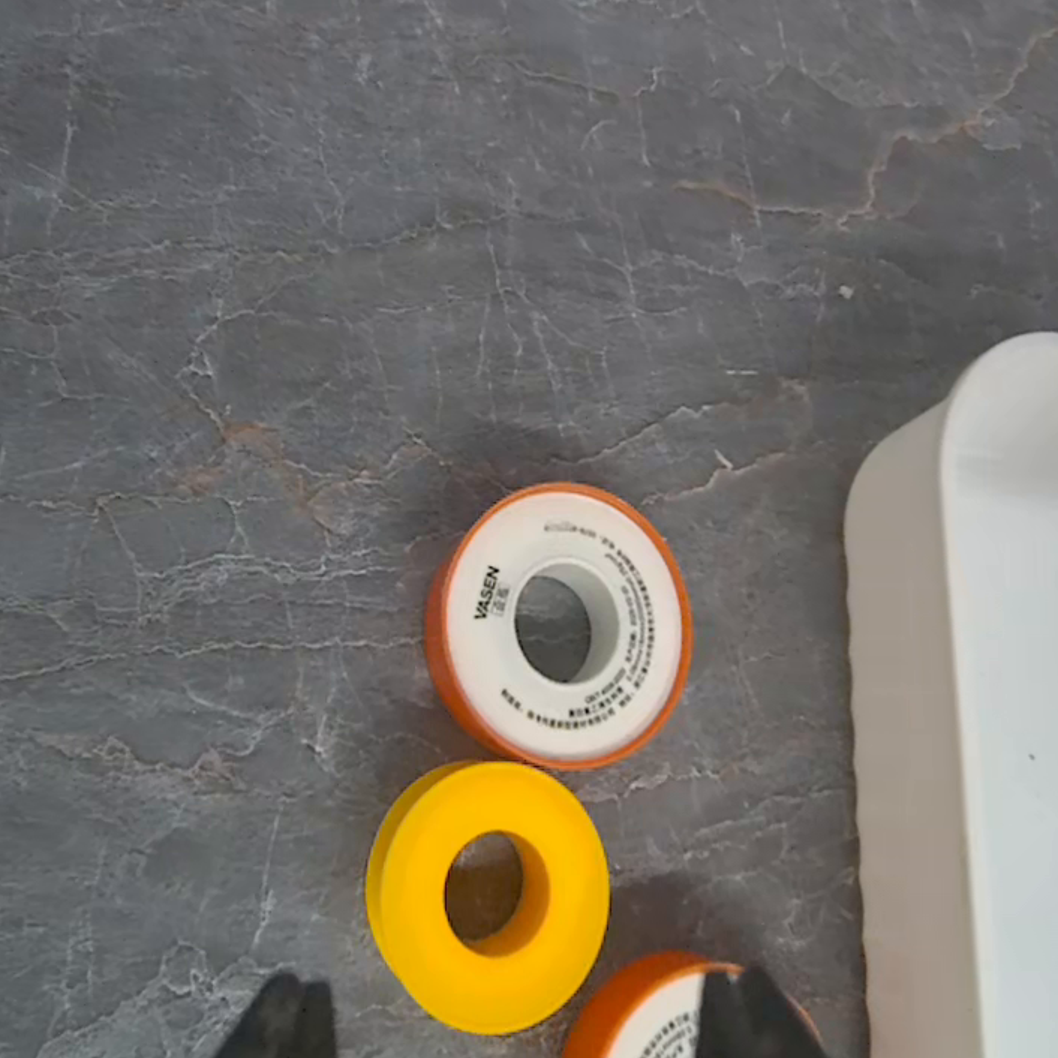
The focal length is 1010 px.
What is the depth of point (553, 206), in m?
0.328
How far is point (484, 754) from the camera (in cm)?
27.8
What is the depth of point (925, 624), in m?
0.269
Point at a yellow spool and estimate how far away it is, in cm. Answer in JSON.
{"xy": [487, 985], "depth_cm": 24.0}
